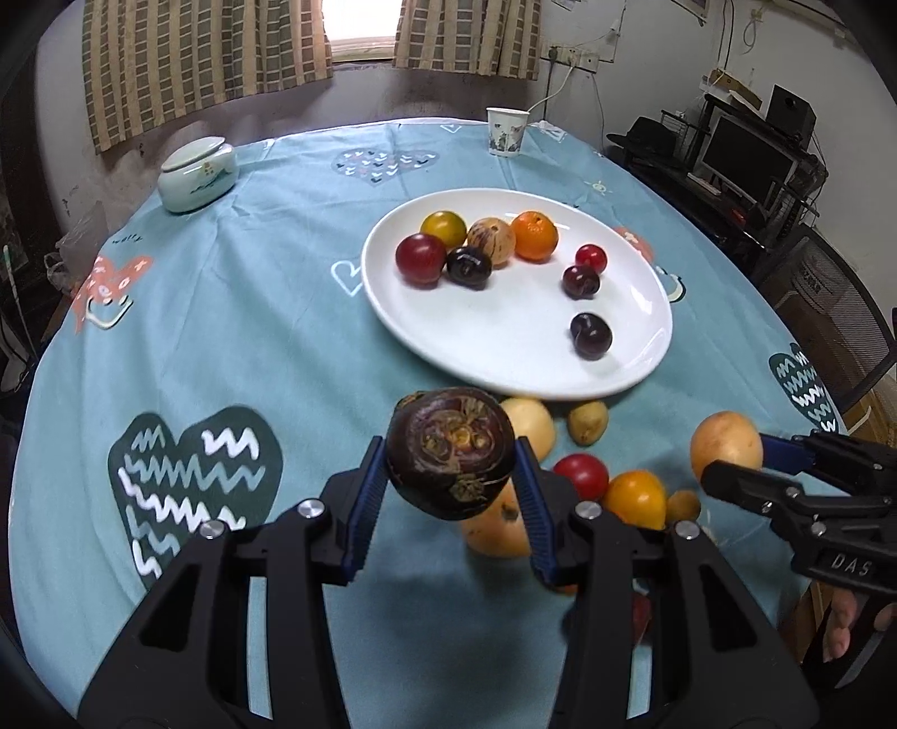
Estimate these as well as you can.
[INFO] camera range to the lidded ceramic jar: 13.0 inches
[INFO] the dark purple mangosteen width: 1.6 inches
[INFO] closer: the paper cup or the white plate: The white plate
